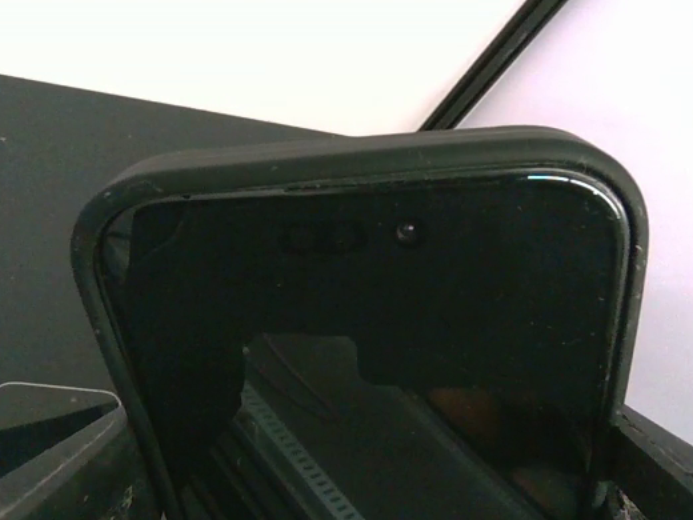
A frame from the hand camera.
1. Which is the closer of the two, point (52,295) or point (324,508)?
Should be point (324,508).
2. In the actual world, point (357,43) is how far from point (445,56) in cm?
I'd say 13.8 cm.
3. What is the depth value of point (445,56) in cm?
Its depth is about 66.2 cm.
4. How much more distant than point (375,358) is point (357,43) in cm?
50.7 cm farther.
